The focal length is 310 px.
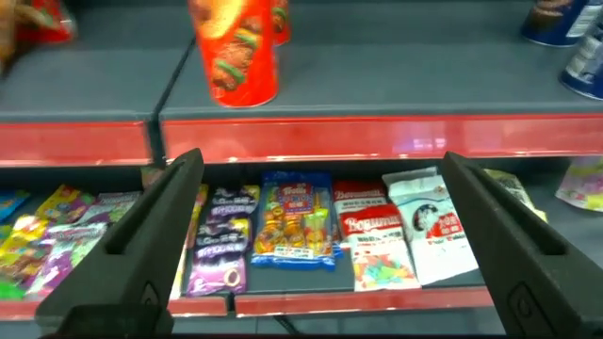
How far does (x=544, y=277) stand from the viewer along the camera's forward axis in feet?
0.248

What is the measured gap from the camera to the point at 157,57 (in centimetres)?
36.8

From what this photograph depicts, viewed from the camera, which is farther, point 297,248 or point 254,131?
point 297,248

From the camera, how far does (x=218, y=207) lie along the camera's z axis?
2.312 ft

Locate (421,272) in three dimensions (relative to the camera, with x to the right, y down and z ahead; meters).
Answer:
(0.235, 0.186, 0.608)

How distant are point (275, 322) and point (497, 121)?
32.79 inches

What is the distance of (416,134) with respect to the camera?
0.284 m

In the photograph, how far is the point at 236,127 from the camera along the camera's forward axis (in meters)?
0.278

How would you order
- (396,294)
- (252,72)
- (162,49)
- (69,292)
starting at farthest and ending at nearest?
(396,294)
(162,49)
(252,72)
(69,292)

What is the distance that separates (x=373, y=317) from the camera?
0.924 meters

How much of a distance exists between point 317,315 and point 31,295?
0.672 m

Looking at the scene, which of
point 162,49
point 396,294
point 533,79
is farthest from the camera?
point 396,294

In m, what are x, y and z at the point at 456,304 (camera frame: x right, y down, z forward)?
(0.308, 0.252, 0.617)

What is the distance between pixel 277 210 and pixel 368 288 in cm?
23.9

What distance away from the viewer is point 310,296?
1.925ft

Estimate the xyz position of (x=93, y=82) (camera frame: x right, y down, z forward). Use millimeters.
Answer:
(-217, -99, 327)

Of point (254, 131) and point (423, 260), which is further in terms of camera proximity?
point (423, 260)

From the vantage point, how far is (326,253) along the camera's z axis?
2.012ft

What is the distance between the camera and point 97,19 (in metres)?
0.453

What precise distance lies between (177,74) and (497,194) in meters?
0.337

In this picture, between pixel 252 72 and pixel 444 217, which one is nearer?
pixel 252 72

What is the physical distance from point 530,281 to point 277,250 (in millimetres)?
554

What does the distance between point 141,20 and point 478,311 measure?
1.108 m
